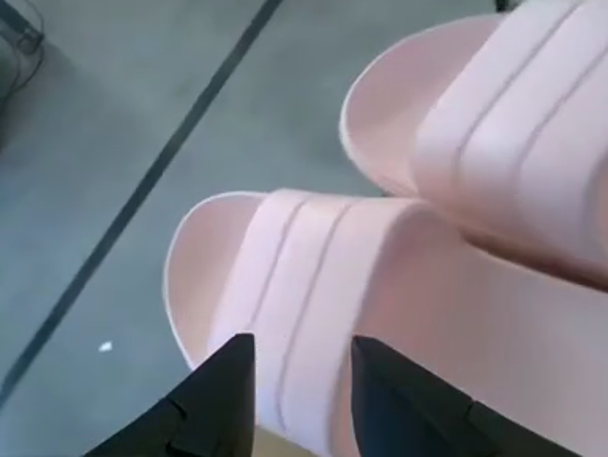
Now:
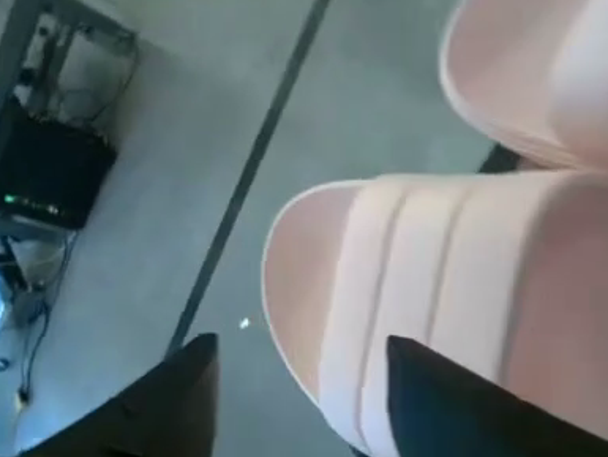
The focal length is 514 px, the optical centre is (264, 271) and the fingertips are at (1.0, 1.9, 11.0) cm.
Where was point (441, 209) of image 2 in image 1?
[327, 217]
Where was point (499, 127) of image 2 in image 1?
[376, 170]
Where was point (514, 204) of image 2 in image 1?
[382, 220]
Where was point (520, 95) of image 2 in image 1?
[396, 150]
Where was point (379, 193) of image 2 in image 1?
[285, 200]
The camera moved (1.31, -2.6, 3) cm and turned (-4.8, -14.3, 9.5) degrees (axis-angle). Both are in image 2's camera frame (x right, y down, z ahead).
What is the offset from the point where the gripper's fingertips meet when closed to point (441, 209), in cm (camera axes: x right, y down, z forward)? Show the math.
Same point in image 1: (327, 217)
Lens distortion: small
Corrected for the turn = (327, 217) rotated by (4.8, 14.3, -9.5) degrees = (451, 146)
Disparity in y = 146 - 209 = -63 px
Pixels from centre = 146 - 271 = -125 px
Depth = (focal length × move down - pixels from centre × move ahead) / disparity = (514 × (-2.6) - (-125) × 3) / (-63) = (-1336.4 - (-375)) / (-63) = -961.4 / (-63) = 15.3 cm
Right of the camera = (x - centre x) × depth / focal length = (441 - 264) × 15.3 / 514 = 5.3 cm
Down from the camera = (y - centre y) × depth / focal length = (209 - 271) × 15.3 / 514 = -1.8 cm
Offset = (right, down, depth) - fingertips = (5.3, -1.8, 15.3) - (1.0, 1.9, 11.0) = (4.3, -3.7, 4.3) cm
Would the fingertips close on that exact spot? no
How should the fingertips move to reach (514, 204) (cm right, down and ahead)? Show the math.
Same point in image 1: (382, 220)
Lens distortion: small
Corrected for the turn = (382, 220) rotated by (4.8, 14.3, -9.5) degrees = (515, 137)
Disparity in y = 137 - 204 = -67 px
Pixels from centre = 137 - 271 = -134 px
Depth = (focal length × move down - pixels from centre × move ahead) / disparity = (514 × (-2.6) - (-134) × 3) / (-67) = (-1336.4 - (-402)) / (-67) = -934.4 / (-67) = 13.9 cm
Right of the camera = (x - centre x) × depth / focal length = (514 - 264) × 13.9 / 514 = 6.8 cm
Down from the camera = (y - centre y) × depth / focal length = (204 - 271) × 13.9 / 514 = -1.8 cm
Offset = (right, down, depth) - fingertips = (6.8, -1.8, 13.9) - (1.0, 1.9, 11.0) = (5.8, -3.7, 2.9) cm
Would the fingertips close on that exact spot? no
